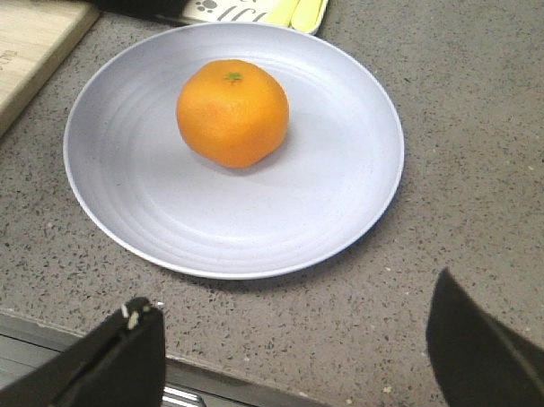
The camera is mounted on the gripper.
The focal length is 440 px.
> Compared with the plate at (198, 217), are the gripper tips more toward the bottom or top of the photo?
Bottom.
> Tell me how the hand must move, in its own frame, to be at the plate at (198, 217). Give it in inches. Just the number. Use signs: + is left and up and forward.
(2.4, -1.6, 6.9)
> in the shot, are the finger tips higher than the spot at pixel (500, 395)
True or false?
True.
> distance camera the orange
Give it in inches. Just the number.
10.8
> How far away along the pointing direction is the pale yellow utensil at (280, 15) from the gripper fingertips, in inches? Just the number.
13.7
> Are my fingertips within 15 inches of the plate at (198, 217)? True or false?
True.
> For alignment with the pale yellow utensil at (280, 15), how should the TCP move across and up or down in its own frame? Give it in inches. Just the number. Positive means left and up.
(0.4, 3.6)
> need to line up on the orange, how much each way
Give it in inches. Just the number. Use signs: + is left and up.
(1.5, 1.1)
